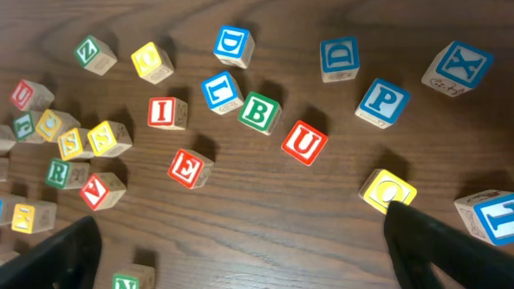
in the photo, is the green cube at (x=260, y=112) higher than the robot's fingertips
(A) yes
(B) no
A
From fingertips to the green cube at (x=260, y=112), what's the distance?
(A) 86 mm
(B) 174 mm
B
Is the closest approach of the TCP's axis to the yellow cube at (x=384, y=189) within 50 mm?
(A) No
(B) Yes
A
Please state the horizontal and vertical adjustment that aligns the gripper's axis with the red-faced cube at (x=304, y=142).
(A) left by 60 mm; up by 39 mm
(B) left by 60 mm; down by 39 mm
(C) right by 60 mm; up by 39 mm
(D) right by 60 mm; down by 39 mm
D
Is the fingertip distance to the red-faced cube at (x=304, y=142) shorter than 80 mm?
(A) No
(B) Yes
A
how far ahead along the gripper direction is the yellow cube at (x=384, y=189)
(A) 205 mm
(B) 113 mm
B
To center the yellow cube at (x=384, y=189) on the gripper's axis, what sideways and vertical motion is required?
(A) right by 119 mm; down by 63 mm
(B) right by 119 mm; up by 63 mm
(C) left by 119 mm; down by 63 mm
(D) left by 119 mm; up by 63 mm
A
